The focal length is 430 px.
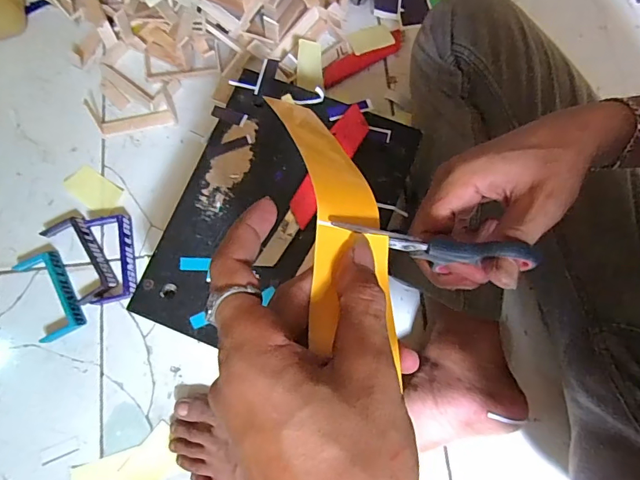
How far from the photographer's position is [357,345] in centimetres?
17.2

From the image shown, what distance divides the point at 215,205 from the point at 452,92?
0.959 feet

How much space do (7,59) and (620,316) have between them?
2.694ft

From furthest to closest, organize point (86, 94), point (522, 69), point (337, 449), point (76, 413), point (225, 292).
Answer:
point (86, 94)
point (76, 413)
point (522, 69)
point (225, 292)
point (337, 449)

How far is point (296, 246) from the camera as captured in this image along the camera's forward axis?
1.383 ft

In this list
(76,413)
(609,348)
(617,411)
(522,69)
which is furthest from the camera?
(76,413)

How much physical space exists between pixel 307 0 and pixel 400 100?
188mm

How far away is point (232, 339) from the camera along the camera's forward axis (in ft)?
0.52

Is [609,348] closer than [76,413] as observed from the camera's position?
Yes

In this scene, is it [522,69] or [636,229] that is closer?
[636,229]

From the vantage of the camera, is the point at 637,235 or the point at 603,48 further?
the point at 603,48

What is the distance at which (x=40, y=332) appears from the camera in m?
0.54

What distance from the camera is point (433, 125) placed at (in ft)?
1.67

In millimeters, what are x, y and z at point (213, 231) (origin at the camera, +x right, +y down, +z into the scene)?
(-105, -8, 428)

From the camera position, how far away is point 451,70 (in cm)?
48.7

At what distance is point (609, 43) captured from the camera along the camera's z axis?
0.62m

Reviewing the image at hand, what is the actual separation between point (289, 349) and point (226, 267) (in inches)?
1.78

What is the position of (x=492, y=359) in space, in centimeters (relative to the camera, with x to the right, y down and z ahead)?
(18.7, 13.0, 47.5)

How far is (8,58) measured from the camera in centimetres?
61.9

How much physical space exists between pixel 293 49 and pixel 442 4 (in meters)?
0.22

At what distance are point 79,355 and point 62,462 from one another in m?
0.12

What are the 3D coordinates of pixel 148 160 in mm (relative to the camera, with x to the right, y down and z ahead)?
(-232, -108, 587)

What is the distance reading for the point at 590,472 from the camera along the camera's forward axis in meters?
0.35
